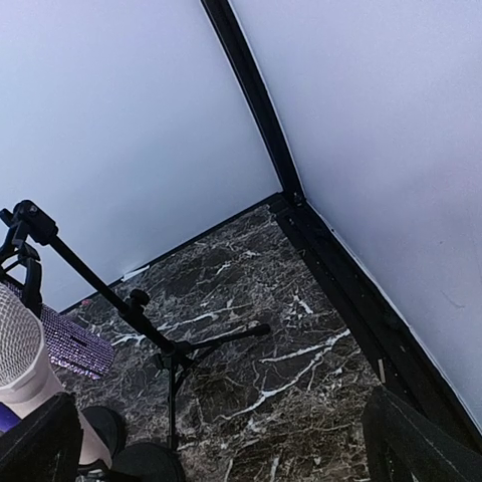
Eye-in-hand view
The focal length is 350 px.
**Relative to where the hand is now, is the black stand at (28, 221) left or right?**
Left.

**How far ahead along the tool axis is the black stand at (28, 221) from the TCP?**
160 millimetres.

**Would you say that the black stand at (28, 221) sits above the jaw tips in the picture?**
Yes.

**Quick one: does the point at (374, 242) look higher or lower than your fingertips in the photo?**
Higher.

